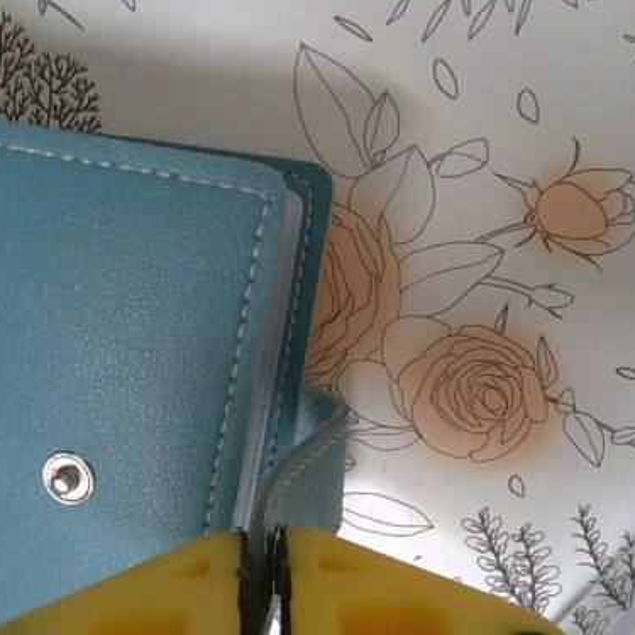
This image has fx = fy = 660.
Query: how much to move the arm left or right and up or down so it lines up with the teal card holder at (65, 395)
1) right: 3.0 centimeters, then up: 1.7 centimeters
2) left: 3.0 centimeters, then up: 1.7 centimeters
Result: 2)
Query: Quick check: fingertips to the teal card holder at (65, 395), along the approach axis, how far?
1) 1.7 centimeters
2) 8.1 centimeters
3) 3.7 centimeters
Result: 1)
